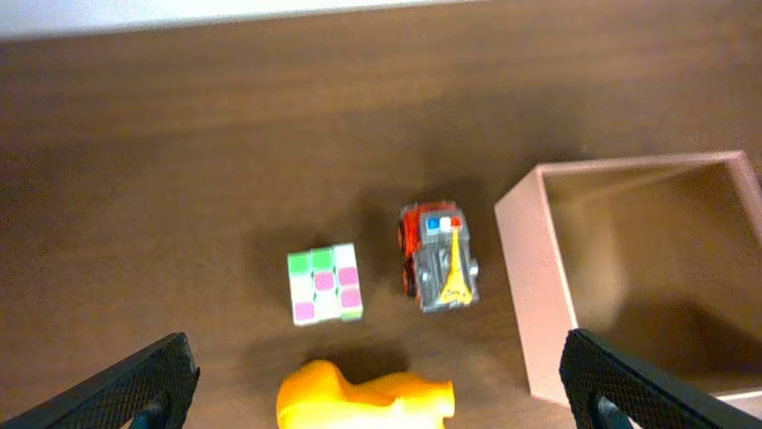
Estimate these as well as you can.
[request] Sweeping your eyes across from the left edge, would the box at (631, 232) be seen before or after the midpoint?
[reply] after
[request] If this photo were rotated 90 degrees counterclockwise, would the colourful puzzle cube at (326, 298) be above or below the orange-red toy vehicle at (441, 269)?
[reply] below
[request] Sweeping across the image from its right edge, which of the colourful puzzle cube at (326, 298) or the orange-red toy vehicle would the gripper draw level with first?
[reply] the orange-red toy vehicle
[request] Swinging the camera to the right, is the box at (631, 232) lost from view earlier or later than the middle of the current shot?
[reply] later
